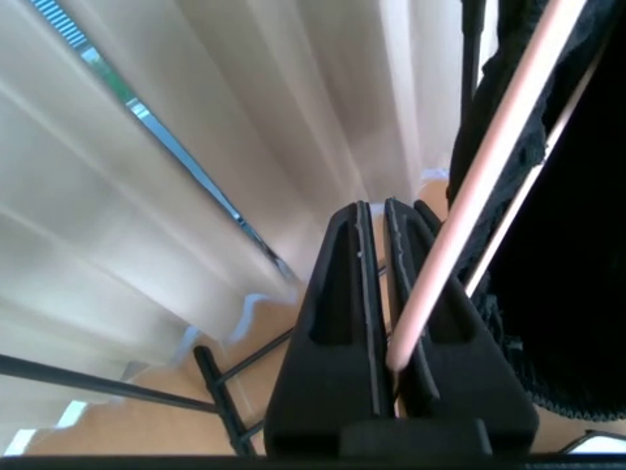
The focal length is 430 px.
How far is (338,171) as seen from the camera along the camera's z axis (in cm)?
97.3

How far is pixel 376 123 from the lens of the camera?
95.9 centimetres

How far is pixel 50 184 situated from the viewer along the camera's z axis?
0.681 m

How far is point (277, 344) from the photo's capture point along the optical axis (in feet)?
4.002

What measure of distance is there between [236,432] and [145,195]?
0.676 m

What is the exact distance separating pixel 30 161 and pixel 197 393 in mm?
810

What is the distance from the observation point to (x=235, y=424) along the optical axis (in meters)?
1.133

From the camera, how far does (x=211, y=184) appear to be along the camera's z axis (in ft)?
2.679

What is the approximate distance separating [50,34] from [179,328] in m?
0.864

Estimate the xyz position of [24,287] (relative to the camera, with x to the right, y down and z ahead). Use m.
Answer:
(-0.521, 0.096, 0.803)

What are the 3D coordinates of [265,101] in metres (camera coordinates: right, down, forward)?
(-0.085, -0.243, 0.777)

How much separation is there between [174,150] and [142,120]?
8.2 cm

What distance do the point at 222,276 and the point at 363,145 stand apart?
496 millimetres

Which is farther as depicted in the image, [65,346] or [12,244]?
[65,346]

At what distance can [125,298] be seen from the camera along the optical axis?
992 millimetres

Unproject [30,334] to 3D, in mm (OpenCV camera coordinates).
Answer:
(-574, 204, 905)

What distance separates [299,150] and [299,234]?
11.13 inches

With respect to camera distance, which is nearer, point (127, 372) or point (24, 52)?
point (24, 52)

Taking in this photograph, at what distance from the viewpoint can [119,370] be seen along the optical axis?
4.044 feet

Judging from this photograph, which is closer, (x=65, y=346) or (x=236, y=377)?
(x=65, y=346)

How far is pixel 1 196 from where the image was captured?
0.641m

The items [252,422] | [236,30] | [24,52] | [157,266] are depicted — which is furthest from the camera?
[252,422]

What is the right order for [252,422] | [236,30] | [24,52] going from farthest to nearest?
[252,422] → [236,30] → [24,52]
